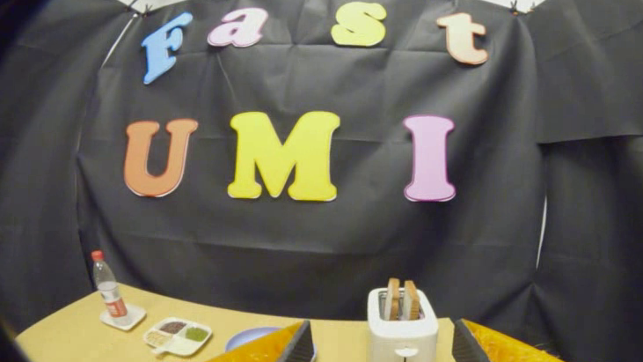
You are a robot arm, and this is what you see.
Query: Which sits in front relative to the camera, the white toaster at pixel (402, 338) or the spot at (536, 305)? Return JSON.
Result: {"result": "white toaster at pixel (402, 338)"}
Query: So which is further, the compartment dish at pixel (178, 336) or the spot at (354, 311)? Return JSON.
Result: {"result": "spot at (354, 311)"}
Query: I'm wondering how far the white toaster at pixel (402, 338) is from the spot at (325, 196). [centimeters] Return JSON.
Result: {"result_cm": 55.8}
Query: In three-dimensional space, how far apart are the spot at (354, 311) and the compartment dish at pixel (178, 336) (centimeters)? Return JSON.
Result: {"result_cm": 55.5}
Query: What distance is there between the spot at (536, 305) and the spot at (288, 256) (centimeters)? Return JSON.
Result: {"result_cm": 88.4}
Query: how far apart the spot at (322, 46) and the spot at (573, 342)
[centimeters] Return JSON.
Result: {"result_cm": 143.9}
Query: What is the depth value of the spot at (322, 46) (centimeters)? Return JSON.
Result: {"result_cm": 93.2}
